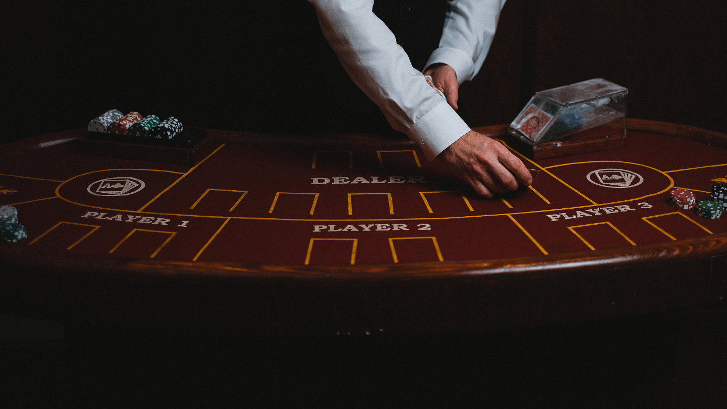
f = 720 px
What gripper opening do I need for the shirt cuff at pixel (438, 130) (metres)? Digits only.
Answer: 0.09
